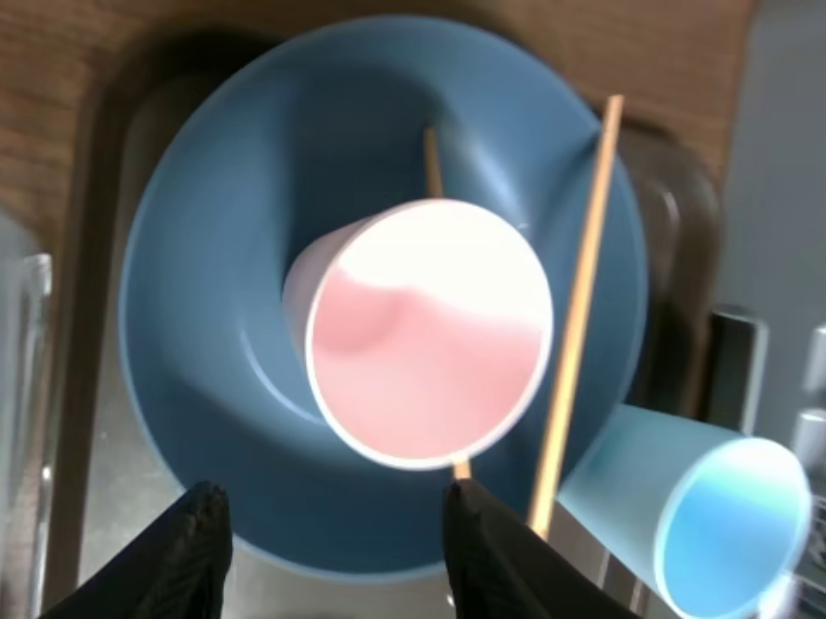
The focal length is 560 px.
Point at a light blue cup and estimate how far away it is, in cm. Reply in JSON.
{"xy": [699, 508], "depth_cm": 24.9}
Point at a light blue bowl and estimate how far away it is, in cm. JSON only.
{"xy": [295, 155], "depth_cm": 21.7}
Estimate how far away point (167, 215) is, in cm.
18.3
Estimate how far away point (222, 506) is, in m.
0.092
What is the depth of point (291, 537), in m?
0.207
